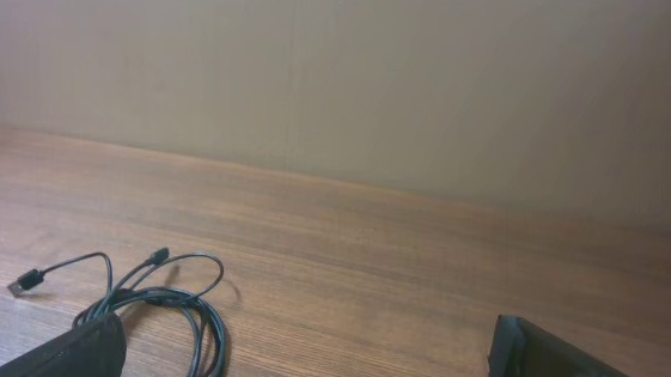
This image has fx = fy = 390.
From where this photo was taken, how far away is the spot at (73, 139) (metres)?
0.71 metres, roughly.

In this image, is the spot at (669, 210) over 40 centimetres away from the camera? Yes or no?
yes

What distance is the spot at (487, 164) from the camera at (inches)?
24 inches from the camera.

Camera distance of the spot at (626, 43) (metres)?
Looks like 0.51 metres.

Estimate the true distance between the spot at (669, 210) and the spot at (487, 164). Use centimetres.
roughly 26 centimetres

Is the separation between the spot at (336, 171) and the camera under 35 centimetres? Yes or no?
no

